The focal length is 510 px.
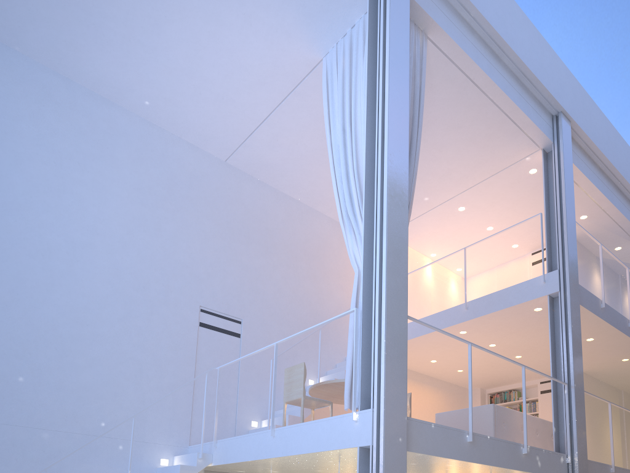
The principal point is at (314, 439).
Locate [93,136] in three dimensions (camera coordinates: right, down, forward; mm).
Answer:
(-1501, -2054, 3425)

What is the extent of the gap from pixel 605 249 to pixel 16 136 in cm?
437

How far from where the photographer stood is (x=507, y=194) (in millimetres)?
4377

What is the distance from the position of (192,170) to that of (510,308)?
105 inches

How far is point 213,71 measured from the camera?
129 inches

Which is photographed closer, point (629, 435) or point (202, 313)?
point (202, 313)

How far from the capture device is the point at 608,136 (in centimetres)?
428

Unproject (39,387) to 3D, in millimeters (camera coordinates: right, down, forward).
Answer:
(-1667, -321, 3058)

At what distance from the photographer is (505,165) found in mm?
4028

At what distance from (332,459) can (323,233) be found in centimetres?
282

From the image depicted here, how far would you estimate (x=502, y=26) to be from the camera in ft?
10.6

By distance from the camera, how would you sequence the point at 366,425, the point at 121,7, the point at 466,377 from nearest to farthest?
the point at 366,425
the point at 121,7
the point at 466,377

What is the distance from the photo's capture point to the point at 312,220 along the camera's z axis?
4643 mm

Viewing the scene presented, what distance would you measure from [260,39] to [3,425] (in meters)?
2.75

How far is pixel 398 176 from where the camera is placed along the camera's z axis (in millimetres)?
2414

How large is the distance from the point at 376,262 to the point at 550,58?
2724mm

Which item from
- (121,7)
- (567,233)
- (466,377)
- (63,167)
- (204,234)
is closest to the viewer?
(121,7)

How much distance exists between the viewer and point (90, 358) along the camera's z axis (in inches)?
129

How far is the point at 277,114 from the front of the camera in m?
3.59

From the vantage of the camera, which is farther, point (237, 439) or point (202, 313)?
point (202, 313)

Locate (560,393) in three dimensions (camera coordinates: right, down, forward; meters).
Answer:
(1.72, -0.33, 3.56)

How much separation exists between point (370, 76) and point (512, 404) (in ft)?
13.9

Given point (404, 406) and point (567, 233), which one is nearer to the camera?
point (404, 406)
